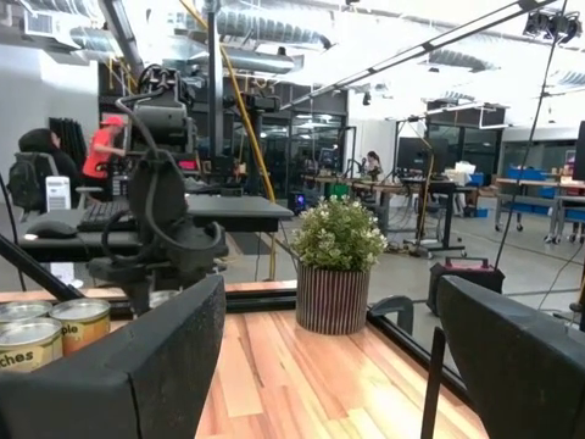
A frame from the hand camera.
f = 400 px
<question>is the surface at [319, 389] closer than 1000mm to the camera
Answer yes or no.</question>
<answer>yes</answer>
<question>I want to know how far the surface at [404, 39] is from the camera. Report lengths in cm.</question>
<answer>497.1cm, roughly.</answer>
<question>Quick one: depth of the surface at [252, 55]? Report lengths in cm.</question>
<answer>Close to 513.9cm.</answer>
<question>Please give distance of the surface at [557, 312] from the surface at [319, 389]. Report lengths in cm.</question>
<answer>~311.1cm</answer>
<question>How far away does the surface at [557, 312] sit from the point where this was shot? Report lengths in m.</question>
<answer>2.892m from the camera.</answer>
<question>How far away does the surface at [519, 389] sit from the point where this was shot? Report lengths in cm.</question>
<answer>That's 7.3cm.</answer>
